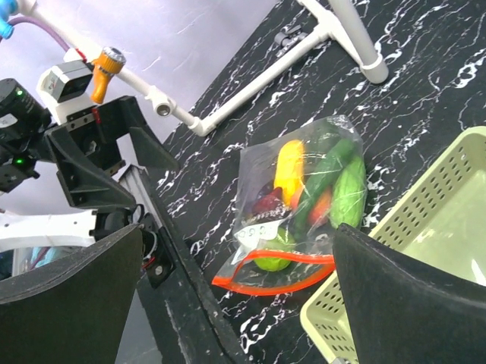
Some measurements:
Do you agree or disagree: the gripper isn't to the right of the red-orange tomato @ 318,214 in the wrist camera image.
A: disagree
B: agree
B
Suppose the image is cut down the middle and the two halves trade places. Would the red-orange tomato @ 318,214 then sit in the right-hand half?
A: no
B: yes
A
